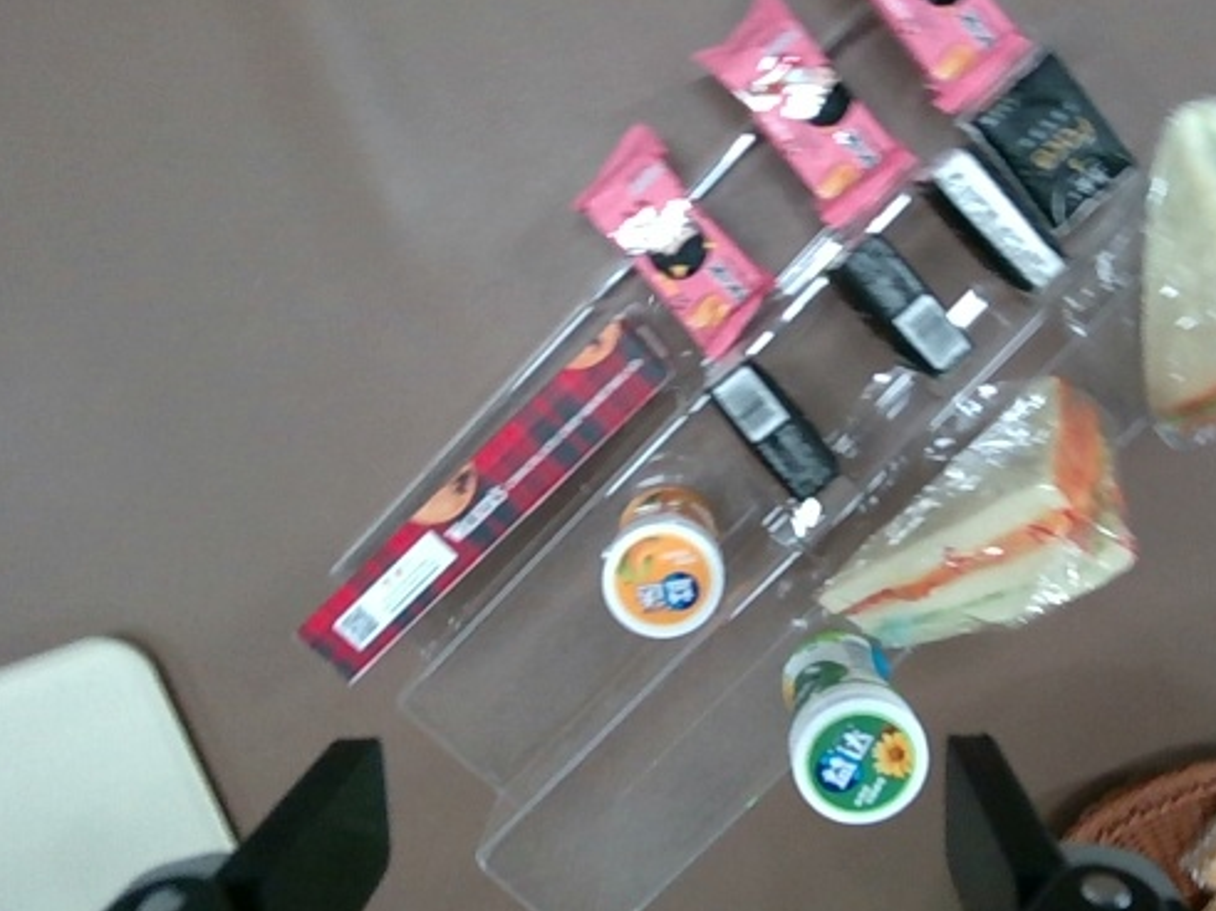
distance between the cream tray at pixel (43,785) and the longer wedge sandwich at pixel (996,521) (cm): 64.0
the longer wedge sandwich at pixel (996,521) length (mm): 131
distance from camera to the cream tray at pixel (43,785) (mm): 618
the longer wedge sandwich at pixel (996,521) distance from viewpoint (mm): 366
